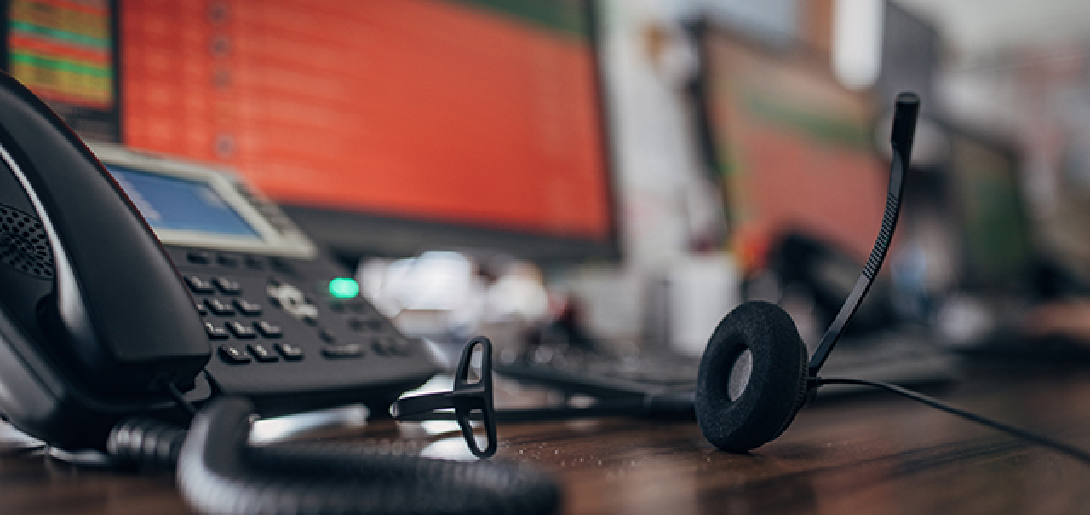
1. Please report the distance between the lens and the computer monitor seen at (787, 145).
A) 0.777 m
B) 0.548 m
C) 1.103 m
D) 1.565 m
C) 1.103 m
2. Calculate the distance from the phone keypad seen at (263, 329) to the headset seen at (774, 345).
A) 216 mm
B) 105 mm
A) 216 mm
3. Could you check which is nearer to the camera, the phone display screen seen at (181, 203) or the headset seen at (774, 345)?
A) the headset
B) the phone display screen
A) the headset
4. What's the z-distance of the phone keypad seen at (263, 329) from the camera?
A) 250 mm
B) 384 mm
B) 384 mm
